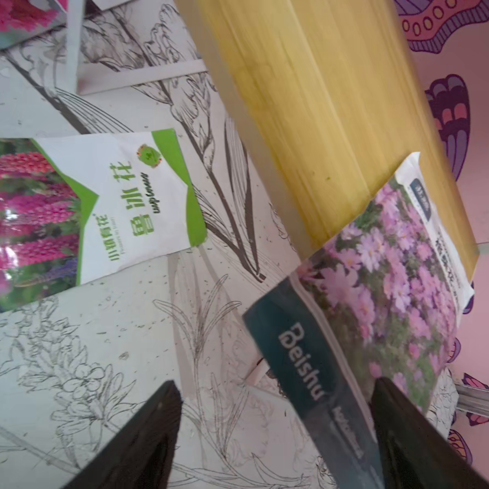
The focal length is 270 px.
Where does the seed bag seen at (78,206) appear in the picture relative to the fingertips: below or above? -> above
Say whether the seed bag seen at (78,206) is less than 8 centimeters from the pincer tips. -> nope
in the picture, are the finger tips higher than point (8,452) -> yep
